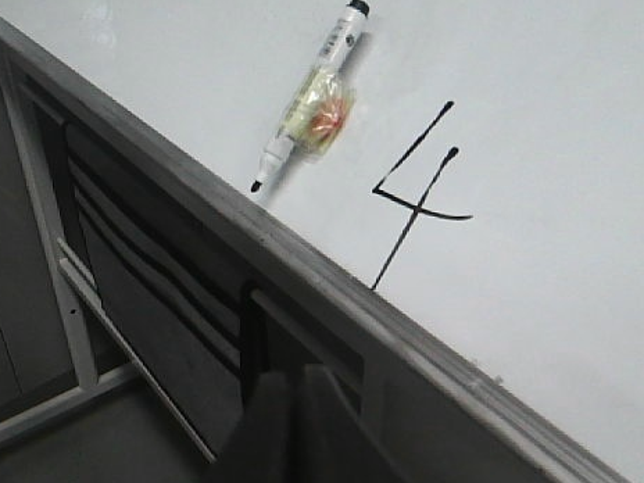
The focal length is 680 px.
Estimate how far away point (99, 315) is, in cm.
103.4
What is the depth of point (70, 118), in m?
0.805
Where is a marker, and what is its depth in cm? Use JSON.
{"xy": [343, 36], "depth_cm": 39.8}
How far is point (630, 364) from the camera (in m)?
0.273
